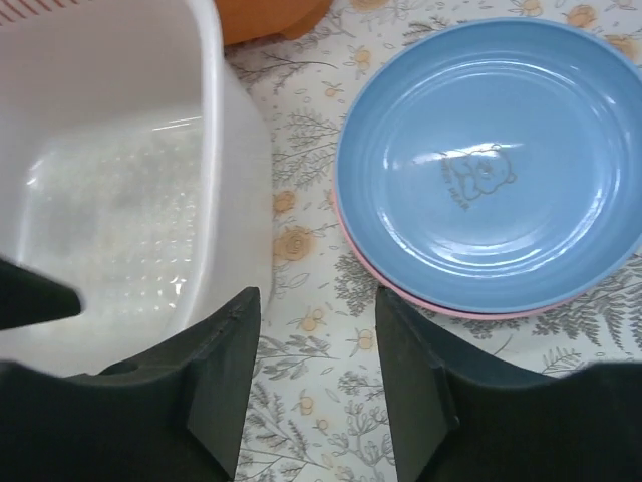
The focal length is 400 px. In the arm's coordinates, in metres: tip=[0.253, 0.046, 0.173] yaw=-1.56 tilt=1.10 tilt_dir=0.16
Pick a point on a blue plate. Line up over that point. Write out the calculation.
Blue plate: at (489, 173)
Spot straight below the gripper: (381, 312)
Error right in the picture ≈ 0.082 m
Error up in the picture ≈ 0.094 m
Picture right, in the arm's axes = (cos(yaw), sin(yaw)) = (cos(-1.56), sin(-1.56)) = (0.011, -1.000)
Picture up, in the arm's axes = (-sin(yaw), cos(yaw)) = (1.000, 0.011)
Move = error right * picture right + error up * picture up = 0.082 * (0.011, -1.000) + 0.094 * (1.000, 0.011) = (0.095, -0.081) m
New position = tip + move = (0.253, 0.046) + (0.095, -0.081) = (0.348, -0.035) m
Length of the move = sqrt(0.095^2 + (-0.081)^2) = 0.125 m
Lined up before moving (within 0.02 m)? 0.125 >= 0.02, so no
